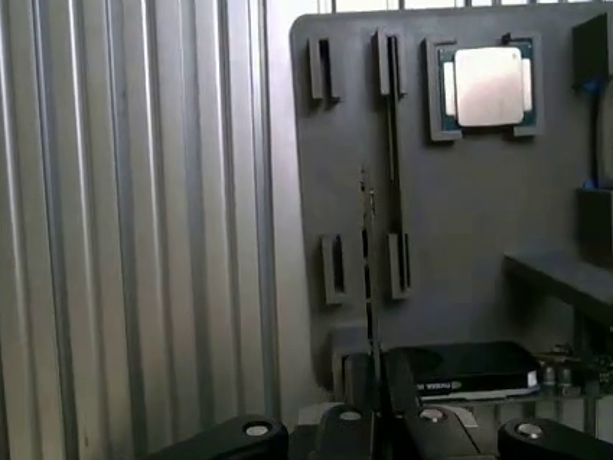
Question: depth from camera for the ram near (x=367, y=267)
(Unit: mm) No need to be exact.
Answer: 326 mm.

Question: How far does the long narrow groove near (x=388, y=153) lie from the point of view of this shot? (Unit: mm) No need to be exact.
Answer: 322 mm.

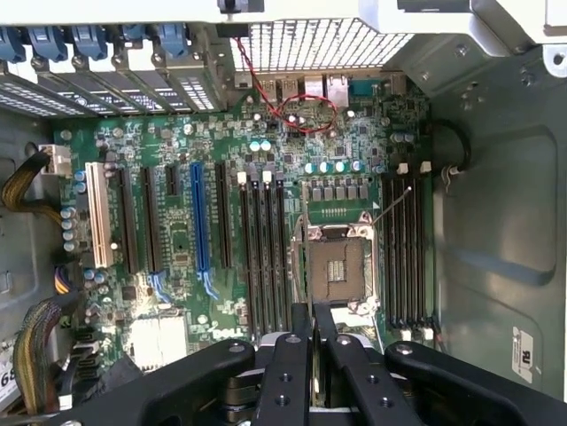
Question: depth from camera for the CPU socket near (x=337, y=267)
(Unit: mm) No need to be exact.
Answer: 312 mm.

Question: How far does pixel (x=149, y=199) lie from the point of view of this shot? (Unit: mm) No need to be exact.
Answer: 290 mm.

